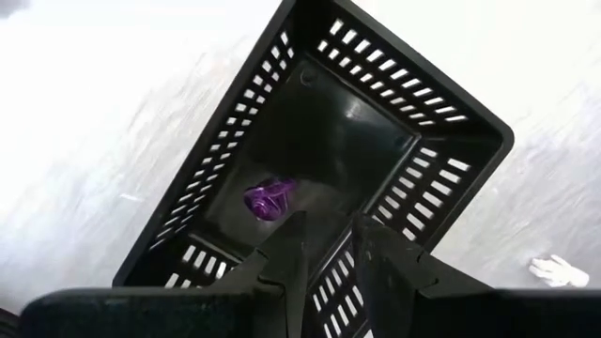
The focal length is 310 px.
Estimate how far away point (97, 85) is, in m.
0.163
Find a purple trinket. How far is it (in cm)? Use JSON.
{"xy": [269, 199], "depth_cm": 17.6}
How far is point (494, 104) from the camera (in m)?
0.181
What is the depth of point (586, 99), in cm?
18.4
